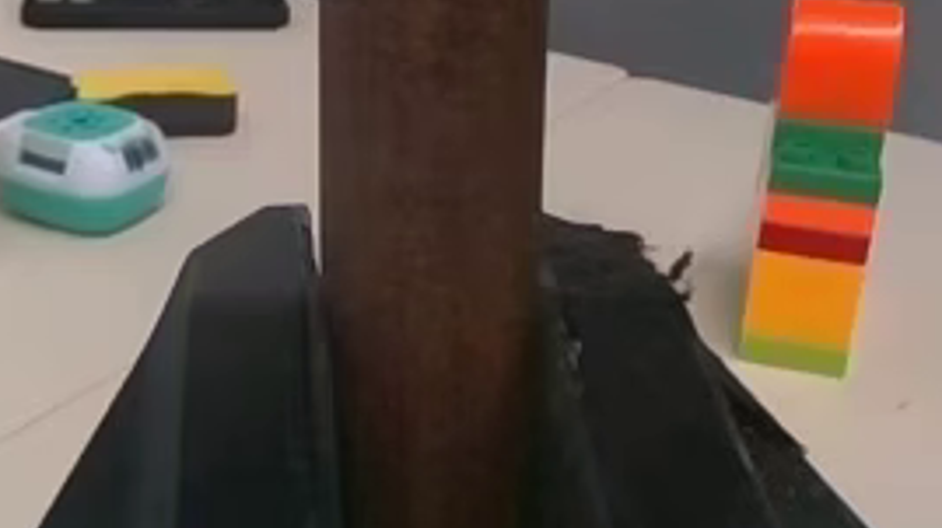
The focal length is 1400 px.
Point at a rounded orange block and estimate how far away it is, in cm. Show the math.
Pixel: (849, 40)
Edge pixels: (787, 53), (898, 67)
Span in pixels = √((898 - 787)² + (67 - 53)²) = 112 px
Actual span ≈ 3.0 cm
Distance = focal length · actual span / span in pixels = 1400 · 3.0 / 112 = 37.5 cm
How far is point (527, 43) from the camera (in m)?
0.071
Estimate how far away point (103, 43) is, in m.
0.709
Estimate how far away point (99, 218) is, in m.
0.478
